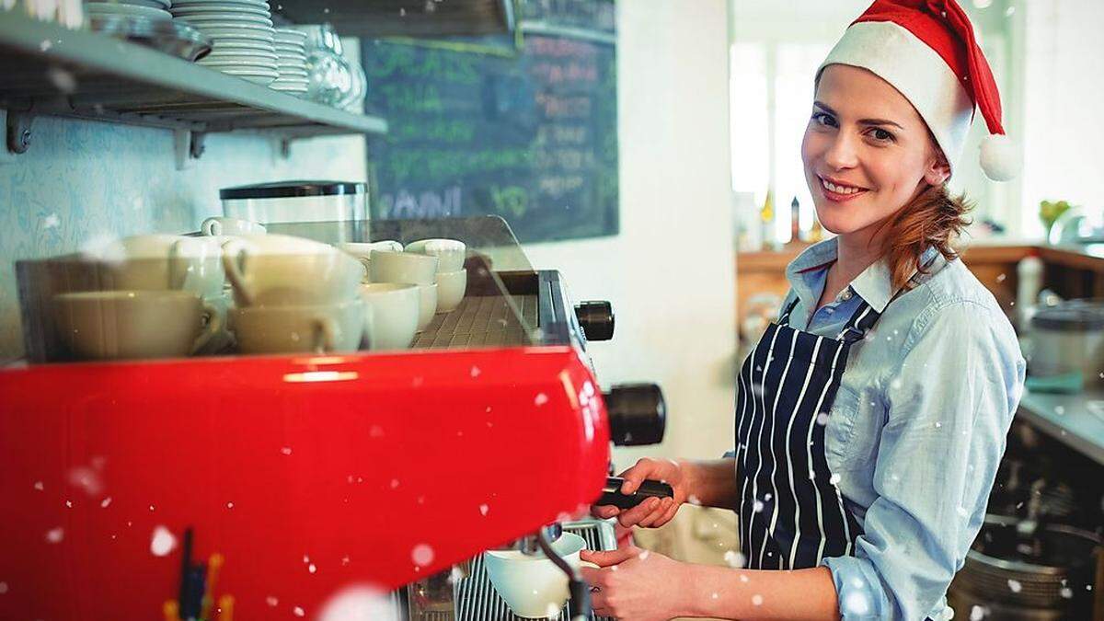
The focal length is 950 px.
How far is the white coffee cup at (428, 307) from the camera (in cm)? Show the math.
Opposite edges: (424, 284), (424, 329)
Actual size: about 4.1 cm
Size in pixels = 329 - 284 = 45 px
Depth = focal length * actual size / size in pixels = 950 * 4.1 / 45 = 86.6 cm
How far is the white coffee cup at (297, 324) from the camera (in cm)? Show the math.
Opposite edges: (231, 331), (366, 322)
Actual size: about 9.6 cm
Size in pixels = sqrt((366 - 231)^2 + (331 - 322)^2) = 135 px
Depth = focal length * actual size / size in pixels = 950 * 9.6 / 135 = 67.6 cm
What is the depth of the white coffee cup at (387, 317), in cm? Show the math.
Opposite edges: (390, 283), (390, 350)
Actual size: about 5.3 cm
Size in pixels = 350 - 283 = 67 px
Depth = focal length * actual size / size in pixels = 950 * 5.3 / 67 = 75.1 cm
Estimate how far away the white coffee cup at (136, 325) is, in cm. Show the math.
Opposite edges: (55, 322), (220, 322)
Actual size: about 11.6 cm
Size in pixels = 220 - 55 = 165 px
Depth = focal length * actual size / size in pixels = 950 * 11.6 / 165 = 66.8 cm
